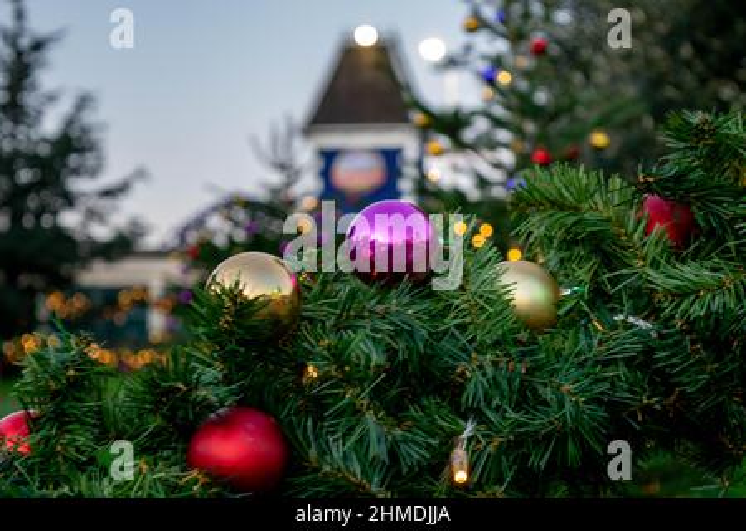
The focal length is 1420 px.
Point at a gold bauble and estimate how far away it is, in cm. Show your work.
Position in the image: (262, 286)
Endpoints: (227, 259), (299, 314)
Apparent size = sqrt((299 - 227)^2 + (314 - 259)^2) = 91 px
Real size: about 7.3 cm
Distance from the camera = focal length * real size / apparent size = 1420 * 7.3 / 91 = 113.9 cm
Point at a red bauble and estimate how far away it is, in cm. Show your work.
Position in the image: (241, 448)
Endpoints: (193, 437), (285, 462)
Apparent size = sqrt((285 - 193)^2 + (462 - 437)^2) = 95 px
Real size: about 7.6 cm
Distance from the camera = focal length * real size / apparent size = 1420 * 7.6 / 95 = 113.6 cm
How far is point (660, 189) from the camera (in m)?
1.199
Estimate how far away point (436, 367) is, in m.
1.155
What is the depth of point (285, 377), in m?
1.160
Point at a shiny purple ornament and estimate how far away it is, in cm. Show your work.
Position in the image: (392, 243)
Endpoints: (347, 238), (436, 244)
Apparent size = sqrt((436 - 347)^2 + (244 - 238)^2) = 89 px
Real size: about 7.5 cm
Distance from the camera = focal length * real size / apparent size = 1420 * 7.5 / 89 = 119.7 cm
